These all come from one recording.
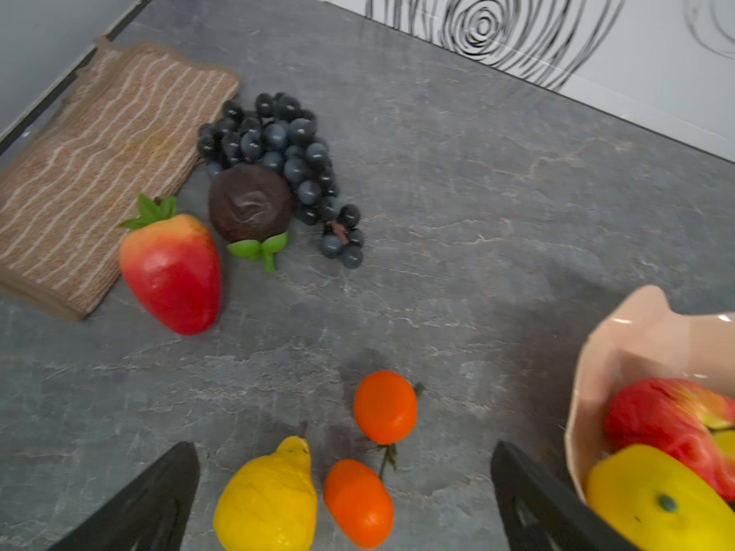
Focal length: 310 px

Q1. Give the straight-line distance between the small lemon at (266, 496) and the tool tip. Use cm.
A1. 8.7

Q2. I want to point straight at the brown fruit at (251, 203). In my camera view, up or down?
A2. up

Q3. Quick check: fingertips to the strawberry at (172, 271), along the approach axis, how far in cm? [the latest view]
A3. 11.4

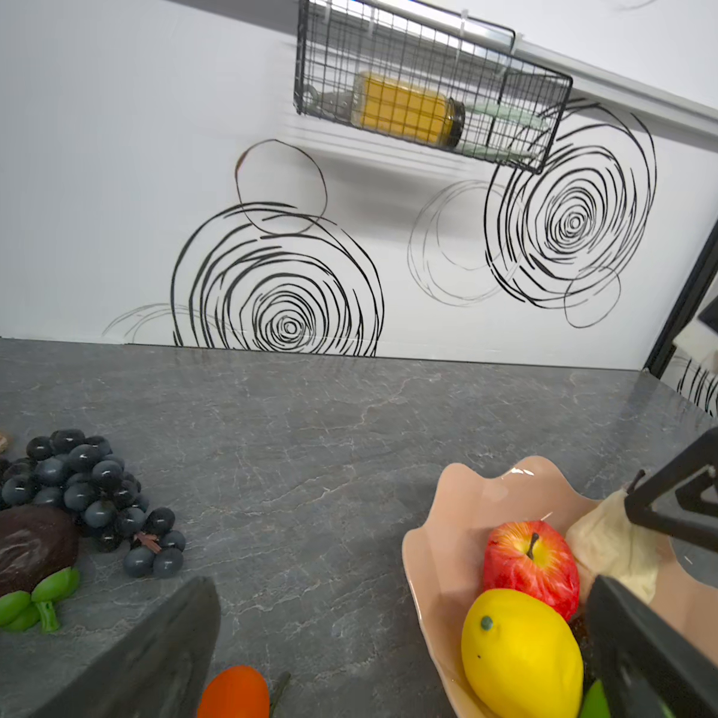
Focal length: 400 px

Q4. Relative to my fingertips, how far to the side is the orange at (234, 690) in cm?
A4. 8.9 to the left

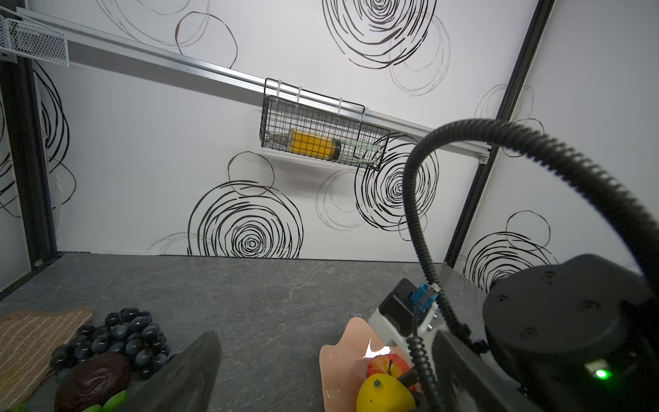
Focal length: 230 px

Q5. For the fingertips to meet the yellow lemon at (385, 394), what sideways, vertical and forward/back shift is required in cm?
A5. 6.0 to the right, 16.9 down and 6.6 forward

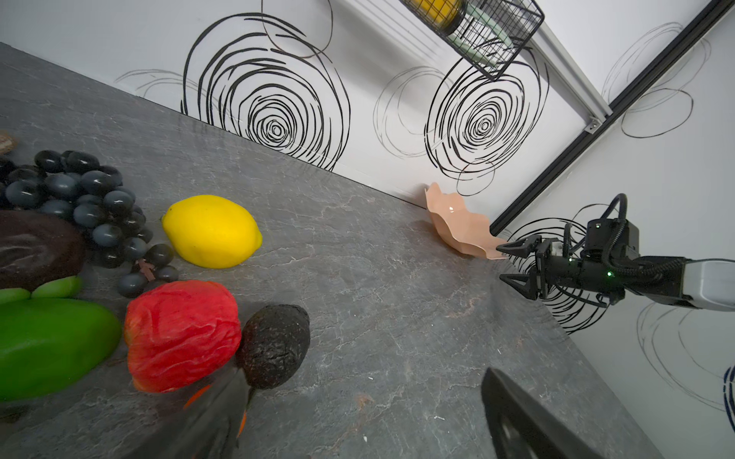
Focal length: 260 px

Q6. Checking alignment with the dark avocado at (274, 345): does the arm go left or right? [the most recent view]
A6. left

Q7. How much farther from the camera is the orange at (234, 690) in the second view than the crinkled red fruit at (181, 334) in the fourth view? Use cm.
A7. 4.9

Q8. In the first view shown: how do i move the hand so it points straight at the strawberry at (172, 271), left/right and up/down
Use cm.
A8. 10.6 to the left and 0.6 up

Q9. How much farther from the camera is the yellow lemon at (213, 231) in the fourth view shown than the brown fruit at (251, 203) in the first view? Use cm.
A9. 3.5

